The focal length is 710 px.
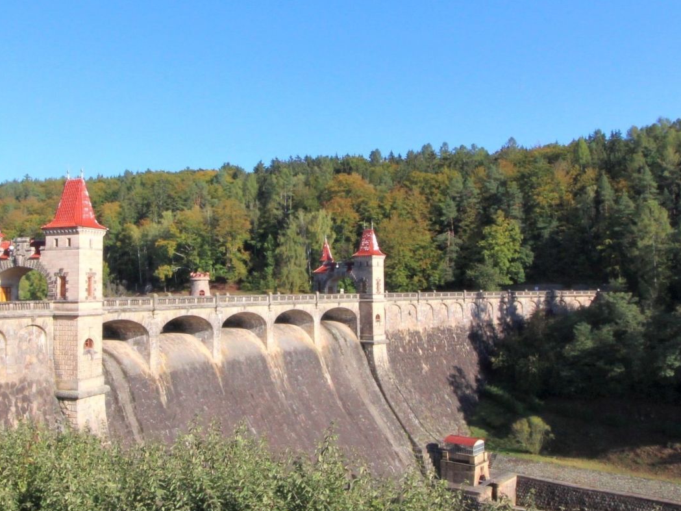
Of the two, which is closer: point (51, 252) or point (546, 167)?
point (51, 252)

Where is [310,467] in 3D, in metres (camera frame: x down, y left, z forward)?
(3.23, 0.45, 10.78)

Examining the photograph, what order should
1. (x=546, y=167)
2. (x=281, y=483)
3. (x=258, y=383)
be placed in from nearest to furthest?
(x=281, y=483) → (x=258, y=383) → (x=546, y=167)

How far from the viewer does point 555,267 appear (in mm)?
62083

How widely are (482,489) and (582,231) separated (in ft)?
111

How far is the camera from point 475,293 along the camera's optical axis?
50047mm

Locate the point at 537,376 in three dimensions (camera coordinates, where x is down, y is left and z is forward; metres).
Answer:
(7.81, -12.74, 45.51)

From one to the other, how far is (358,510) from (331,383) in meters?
27.5

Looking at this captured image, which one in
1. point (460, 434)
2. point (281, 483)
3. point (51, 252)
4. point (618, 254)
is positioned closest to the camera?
point (281, 483)

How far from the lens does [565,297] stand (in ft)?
174

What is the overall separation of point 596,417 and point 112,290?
4569 cm

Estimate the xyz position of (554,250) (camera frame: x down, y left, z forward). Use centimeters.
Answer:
(-36, -1892, 6231)

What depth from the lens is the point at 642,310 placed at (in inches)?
1763

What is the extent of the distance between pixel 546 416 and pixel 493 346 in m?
7.14

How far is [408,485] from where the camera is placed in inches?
391

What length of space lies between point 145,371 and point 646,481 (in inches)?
994

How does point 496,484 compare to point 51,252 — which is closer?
point 51,252

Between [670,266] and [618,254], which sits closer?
[670,266]

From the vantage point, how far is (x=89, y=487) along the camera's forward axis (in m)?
10.3

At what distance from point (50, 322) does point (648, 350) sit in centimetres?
3294

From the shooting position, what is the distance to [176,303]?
29118 millimetres

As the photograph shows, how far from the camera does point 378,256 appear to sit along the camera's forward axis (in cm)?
4069

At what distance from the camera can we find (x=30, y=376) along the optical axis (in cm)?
2245
